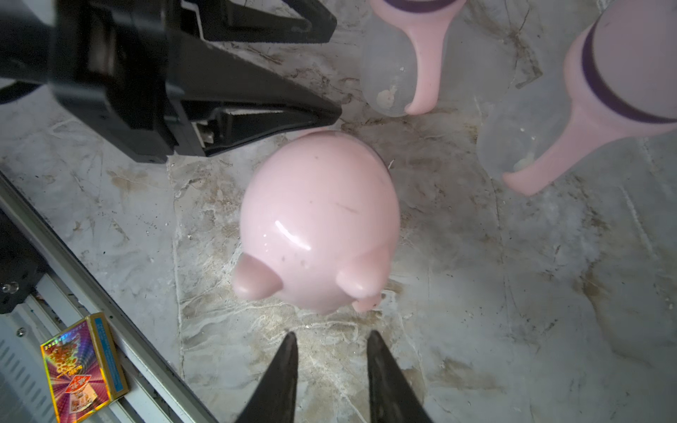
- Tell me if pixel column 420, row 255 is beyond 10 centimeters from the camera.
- Yes
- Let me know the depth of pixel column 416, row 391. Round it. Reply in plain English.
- I'd say 23 centimeters.
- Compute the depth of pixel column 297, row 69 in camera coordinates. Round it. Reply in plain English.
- I'd estimate 29 centimeters.
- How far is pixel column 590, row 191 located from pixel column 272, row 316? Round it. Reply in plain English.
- approx 34 centimeters
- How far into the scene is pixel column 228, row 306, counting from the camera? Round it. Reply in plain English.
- It's roughly 26 centimeters from the lens.
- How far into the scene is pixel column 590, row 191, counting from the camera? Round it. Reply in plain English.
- Approximately 23 centimeters.
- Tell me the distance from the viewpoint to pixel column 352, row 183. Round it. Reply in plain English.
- I'd say 9 centimeters.
